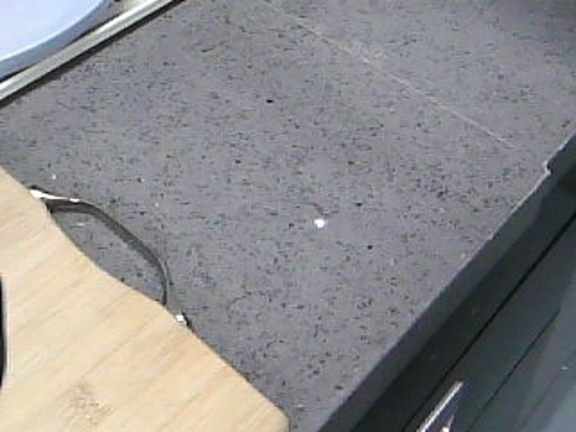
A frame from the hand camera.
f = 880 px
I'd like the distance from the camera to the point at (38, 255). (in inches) roughly 15.8 in
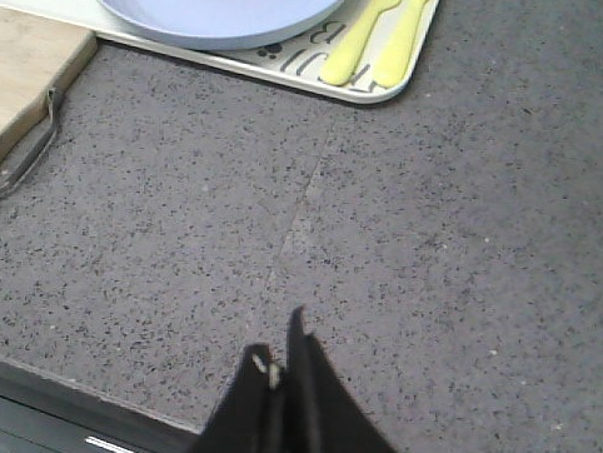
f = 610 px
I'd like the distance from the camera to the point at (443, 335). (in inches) roughly 13.4 in
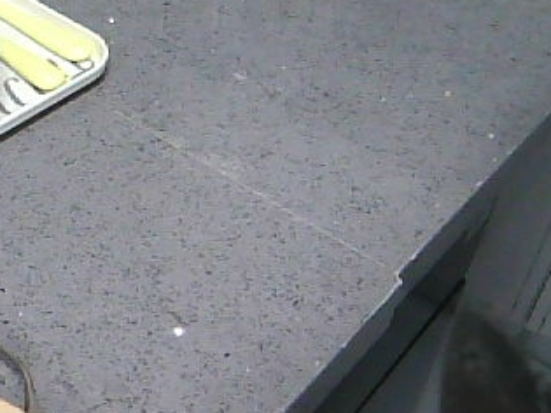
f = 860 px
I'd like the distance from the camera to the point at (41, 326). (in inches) roughly 16.4 in
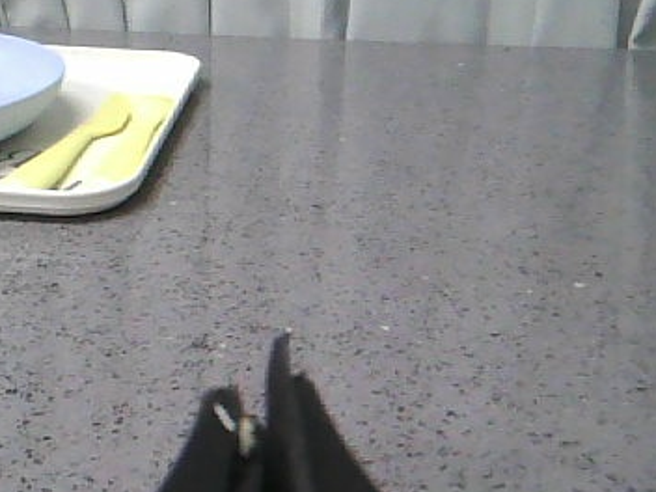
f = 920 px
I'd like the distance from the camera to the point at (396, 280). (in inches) roughly 14.5 in
